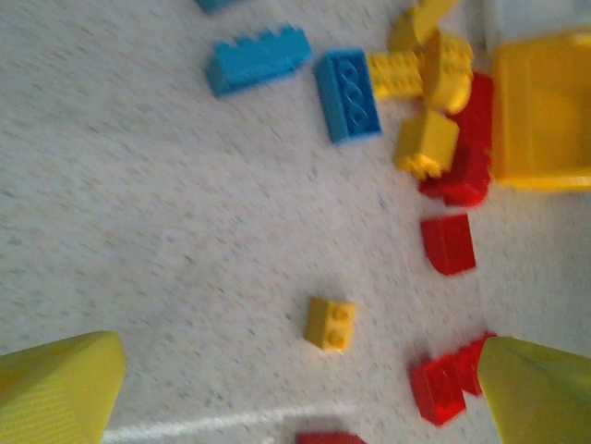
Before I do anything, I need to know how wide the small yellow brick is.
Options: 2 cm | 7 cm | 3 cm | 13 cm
3 cm
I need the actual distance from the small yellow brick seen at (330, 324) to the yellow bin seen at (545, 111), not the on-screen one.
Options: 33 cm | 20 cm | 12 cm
33 cm
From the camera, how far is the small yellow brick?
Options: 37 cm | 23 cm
23 cm
